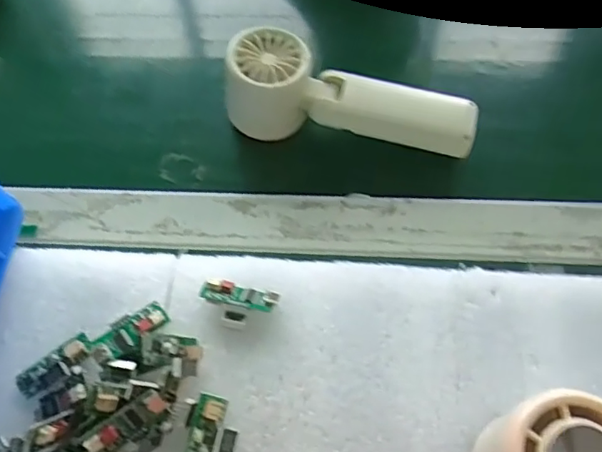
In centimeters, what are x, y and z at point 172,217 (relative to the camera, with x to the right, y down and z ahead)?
(-8.4, -0.6, 36.1)

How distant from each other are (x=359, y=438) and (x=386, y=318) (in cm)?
6.1

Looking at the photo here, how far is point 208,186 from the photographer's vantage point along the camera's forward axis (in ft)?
1.242

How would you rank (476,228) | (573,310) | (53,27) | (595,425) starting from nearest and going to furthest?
(595,425), (573,310), (476,228), (53,27)

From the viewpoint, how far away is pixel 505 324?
286 millimetres

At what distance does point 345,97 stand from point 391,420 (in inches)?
7.90

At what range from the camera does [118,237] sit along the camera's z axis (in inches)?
13.81

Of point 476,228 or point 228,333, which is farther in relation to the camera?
point 476,228

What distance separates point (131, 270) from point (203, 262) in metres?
0.040

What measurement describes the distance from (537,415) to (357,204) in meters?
0.177

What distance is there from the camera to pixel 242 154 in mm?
404

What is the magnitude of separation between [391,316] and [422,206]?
93mm

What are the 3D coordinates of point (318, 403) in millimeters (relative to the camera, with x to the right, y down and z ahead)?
(8, 86, 269)

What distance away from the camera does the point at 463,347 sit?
0.279 meters

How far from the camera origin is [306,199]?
362 millimetres

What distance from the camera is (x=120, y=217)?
1.192 feet

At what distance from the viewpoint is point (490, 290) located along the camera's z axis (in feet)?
0.965

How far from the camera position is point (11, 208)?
32.6 centimetres

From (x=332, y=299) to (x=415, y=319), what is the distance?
0.044m

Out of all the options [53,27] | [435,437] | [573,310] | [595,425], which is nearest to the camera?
[595,425]

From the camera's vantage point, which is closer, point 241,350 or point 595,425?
point 595,425

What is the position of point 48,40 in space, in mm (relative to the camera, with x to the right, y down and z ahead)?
(-327, -240, 718)

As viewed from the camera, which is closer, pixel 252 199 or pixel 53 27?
pixel 252 199
